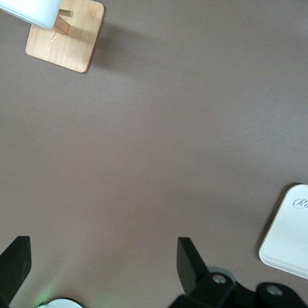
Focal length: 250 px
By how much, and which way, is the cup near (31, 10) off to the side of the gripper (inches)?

left by 4.2

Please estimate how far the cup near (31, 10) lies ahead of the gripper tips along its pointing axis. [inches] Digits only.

7.2

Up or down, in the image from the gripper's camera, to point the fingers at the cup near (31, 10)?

up

